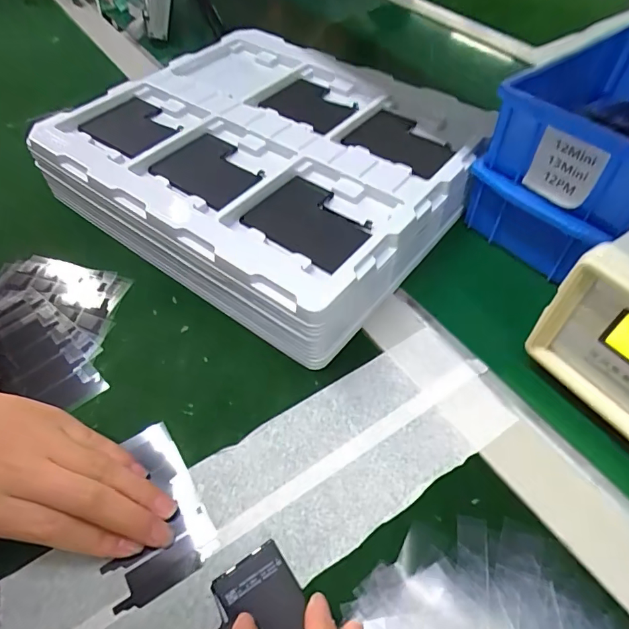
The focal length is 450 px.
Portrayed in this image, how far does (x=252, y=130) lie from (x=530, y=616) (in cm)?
38.8

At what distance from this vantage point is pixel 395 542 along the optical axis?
0.24 metres

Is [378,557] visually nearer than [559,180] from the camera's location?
Yes

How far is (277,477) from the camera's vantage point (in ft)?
0.88

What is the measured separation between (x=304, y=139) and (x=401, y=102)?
106 mm

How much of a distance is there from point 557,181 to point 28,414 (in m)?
0.37

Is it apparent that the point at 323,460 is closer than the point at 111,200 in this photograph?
Yes

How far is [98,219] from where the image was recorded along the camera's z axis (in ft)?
1.29

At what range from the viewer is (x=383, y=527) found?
0.25 meters

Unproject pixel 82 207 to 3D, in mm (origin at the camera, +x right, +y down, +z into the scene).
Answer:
(-205, -95, 397)

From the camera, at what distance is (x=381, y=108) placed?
420 mm

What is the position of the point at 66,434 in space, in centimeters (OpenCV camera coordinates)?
(-14.2, 6.9, 25.7)

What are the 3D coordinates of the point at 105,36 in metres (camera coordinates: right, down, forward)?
(-0.310, -0.413, 0.666)

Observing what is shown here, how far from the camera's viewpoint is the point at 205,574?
0.769 feet

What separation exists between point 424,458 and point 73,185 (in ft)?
1.14

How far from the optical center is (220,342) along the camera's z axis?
0.33 metres

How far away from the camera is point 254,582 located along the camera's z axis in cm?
23.0

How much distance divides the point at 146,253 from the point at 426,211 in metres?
0.23

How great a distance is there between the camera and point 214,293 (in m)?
0.34

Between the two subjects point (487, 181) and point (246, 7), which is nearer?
point (487, 181)

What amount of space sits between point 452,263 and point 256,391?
240 millimetres

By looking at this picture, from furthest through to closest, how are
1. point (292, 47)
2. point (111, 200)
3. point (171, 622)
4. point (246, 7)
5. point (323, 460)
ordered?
point (246, 7)
point (292, 47)
point (111, 200)
point (323, 460)
point (171, 622)

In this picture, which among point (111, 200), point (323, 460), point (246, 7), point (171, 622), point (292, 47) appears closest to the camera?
point (171, 622)
